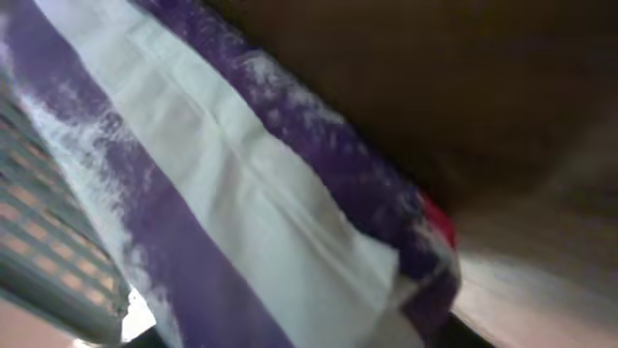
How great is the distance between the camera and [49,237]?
0.370m

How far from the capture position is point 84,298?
39.6 centimetres

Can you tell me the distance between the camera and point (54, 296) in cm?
37.6

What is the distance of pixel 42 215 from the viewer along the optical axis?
364 mm

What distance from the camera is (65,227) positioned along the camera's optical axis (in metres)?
0.378

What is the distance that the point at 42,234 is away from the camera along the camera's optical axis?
366mm

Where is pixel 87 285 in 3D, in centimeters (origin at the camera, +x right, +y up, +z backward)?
(-28.0, -14.4, -39.7)

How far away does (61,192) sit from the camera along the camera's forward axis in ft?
1.226

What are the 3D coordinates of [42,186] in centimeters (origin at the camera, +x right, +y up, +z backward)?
(-30.9, -1.5, -36.3)

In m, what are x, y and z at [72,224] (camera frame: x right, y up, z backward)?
(-0.287, -0.063, -0.382)

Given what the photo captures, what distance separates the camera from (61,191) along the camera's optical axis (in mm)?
374

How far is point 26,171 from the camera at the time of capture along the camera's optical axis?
354 millimetres
